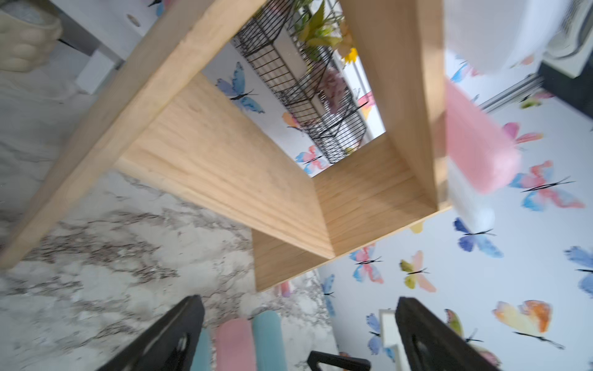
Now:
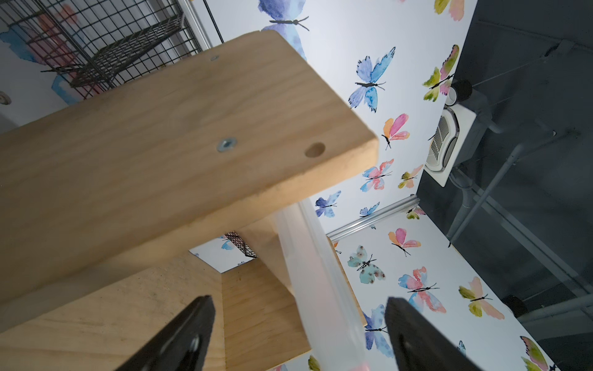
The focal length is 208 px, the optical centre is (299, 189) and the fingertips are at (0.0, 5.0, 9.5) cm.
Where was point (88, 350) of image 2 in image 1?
[241, 187]
